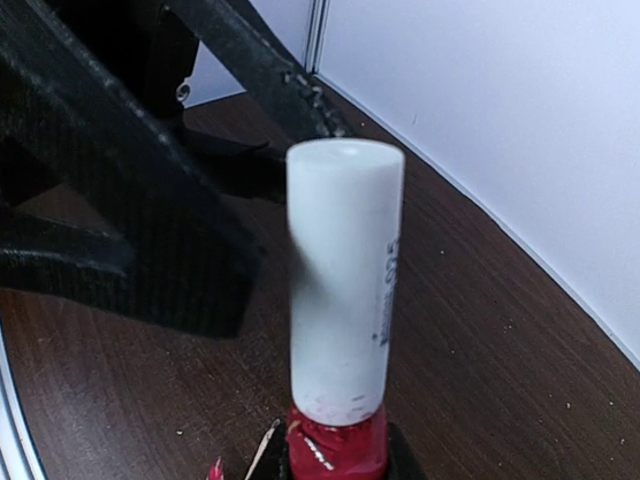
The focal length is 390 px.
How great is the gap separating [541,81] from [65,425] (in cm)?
73.3

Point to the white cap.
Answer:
(344, 272)

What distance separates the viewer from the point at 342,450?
0.062 metres

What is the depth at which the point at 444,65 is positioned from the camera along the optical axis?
0.588 m

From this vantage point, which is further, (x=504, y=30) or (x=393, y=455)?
(x=504, y=30)

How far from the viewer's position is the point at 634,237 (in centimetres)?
43.2

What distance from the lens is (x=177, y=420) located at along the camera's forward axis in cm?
34.6

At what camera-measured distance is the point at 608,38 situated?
1.184 feet

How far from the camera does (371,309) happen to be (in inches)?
2.13

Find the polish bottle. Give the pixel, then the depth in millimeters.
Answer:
[337, 450], 62 millimeters

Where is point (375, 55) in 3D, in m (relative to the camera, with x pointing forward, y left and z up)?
(0.697, -0.107, 0.357)

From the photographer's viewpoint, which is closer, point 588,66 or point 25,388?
point 25,388

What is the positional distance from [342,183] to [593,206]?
58.5 centimetres

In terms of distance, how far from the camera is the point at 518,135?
535 mm

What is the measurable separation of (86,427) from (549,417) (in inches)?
20.82

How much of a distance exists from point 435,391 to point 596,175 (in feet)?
1.230

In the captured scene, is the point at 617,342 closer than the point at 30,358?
No

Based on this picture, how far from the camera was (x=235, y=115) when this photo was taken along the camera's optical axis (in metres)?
0.682

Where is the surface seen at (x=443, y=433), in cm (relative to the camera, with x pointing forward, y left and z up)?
(37.4, -13.3, -21.0)
